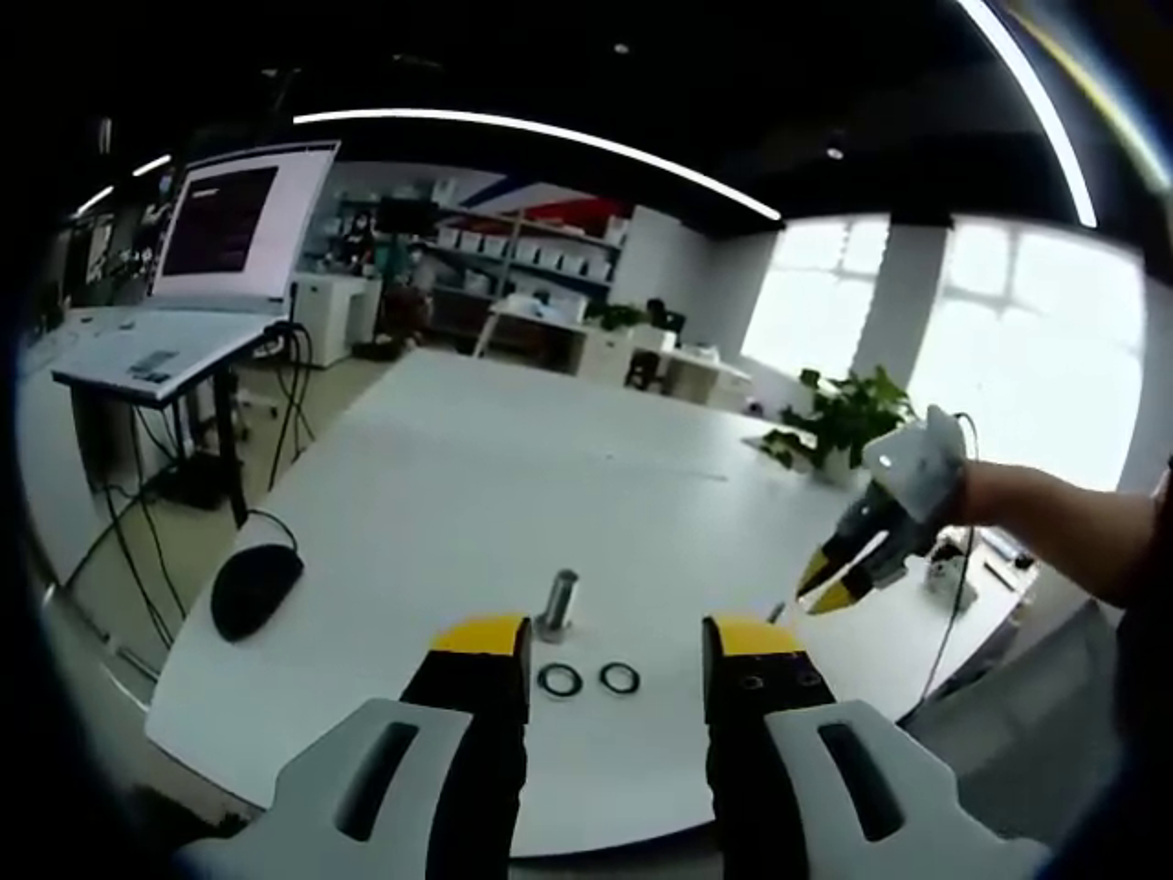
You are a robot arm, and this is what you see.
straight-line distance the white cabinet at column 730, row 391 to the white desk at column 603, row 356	1303mm
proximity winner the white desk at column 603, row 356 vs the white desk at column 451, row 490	the white desk at column 451, row 490
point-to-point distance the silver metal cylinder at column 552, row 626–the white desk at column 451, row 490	243mm
